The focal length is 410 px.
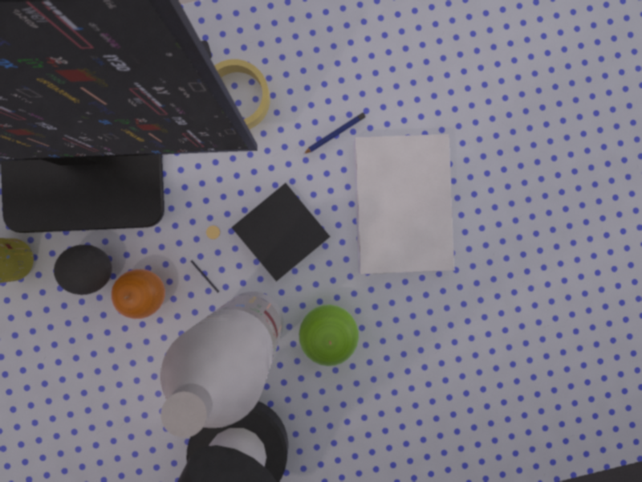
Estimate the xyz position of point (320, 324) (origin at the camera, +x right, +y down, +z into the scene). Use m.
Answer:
(-0.001, 0.105, 0.513)

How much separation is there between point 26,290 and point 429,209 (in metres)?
0.57

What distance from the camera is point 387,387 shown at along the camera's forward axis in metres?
0.58

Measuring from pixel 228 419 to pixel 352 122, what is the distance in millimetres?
414

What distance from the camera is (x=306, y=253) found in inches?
22.53

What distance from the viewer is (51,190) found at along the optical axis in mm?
564

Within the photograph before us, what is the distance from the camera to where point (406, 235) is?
0.56m

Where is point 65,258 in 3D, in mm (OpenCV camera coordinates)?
(-320, 22, 512)

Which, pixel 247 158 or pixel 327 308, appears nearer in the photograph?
pixel 327 308

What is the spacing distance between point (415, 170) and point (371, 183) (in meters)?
0.06

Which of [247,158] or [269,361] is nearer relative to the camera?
[269,361]

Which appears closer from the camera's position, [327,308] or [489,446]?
[327,308]

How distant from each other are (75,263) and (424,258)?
45.0 centimetres

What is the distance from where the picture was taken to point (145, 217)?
0.57 m

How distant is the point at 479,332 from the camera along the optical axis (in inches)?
23.08

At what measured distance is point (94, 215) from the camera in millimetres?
565

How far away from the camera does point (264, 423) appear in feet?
1.78
